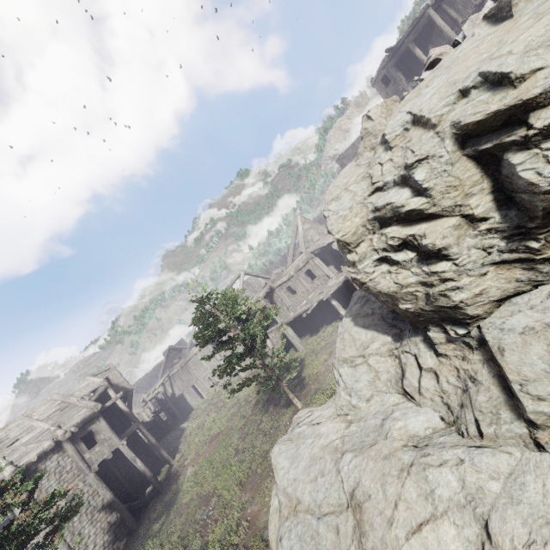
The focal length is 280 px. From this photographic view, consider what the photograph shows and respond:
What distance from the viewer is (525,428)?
12.6 feet

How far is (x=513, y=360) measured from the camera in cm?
406

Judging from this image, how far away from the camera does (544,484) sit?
336 cm

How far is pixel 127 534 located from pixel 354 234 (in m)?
22.2

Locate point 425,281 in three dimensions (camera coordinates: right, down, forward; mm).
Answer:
(2731, 117, 4980)

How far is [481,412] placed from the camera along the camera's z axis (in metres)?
4.40

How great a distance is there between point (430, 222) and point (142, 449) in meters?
28.3

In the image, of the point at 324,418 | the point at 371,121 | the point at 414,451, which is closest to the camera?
the point at 414,451

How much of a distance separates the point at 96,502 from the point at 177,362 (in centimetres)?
1797

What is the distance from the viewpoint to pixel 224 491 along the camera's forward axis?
1168 centimetres

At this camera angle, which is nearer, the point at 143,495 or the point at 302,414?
the point at 302,414

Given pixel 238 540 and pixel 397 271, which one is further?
pixel 238 540

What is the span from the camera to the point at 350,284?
22578mm

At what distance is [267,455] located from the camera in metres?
11.9

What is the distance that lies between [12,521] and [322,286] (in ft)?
59.5

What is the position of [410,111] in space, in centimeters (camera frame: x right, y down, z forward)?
(248, -300, 504)

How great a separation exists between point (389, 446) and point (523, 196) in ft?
15.5

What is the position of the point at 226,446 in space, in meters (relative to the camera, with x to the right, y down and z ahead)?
(-2.75, 9.70, 15.56)

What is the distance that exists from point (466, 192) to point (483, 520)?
14.8 feet

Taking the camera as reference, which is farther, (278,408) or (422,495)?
(278,408)

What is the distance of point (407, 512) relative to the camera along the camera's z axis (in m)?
4.26

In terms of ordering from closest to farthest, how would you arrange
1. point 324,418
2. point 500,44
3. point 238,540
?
point 500,44, point 324,418, point 238,540

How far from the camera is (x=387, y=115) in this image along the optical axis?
21.0 feet
